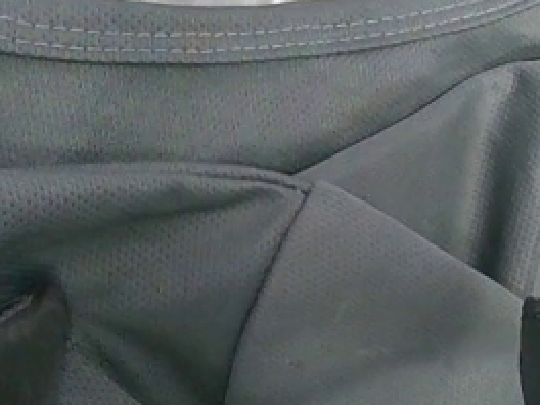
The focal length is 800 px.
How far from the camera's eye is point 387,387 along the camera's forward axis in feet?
0.585

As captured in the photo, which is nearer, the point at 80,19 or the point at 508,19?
the point at 80,19

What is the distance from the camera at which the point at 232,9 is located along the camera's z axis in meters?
0.162

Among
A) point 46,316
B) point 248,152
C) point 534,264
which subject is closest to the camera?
point 46,316

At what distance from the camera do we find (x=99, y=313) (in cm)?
15.5

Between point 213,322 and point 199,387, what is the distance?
0.050 ft

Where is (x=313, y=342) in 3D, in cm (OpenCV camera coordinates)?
(1.0, 3.0, 17.1)

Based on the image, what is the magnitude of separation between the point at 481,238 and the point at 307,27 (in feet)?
0.212

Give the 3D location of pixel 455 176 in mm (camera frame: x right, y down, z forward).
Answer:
(43, -6, 183)

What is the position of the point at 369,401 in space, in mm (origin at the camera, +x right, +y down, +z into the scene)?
(22, 45, 178)

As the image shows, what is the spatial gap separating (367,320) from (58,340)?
6.5 centimetres

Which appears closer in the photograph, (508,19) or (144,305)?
(144,305)

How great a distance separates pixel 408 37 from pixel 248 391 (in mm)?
85

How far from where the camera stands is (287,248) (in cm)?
16.5

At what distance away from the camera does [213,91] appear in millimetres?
161

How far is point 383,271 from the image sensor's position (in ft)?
0.568

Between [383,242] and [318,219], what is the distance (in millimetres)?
16

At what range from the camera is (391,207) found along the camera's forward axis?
6.99 inches

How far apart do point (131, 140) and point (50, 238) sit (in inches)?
0.97

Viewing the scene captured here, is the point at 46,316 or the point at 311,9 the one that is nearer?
the point at 46,316

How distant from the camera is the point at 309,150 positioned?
171 mm

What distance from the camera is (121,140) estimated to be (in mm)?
154

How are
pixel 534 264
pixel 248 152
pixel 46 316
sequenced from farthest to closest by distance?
pixel 534 264 → pixel 248 152 → pixel 46 316
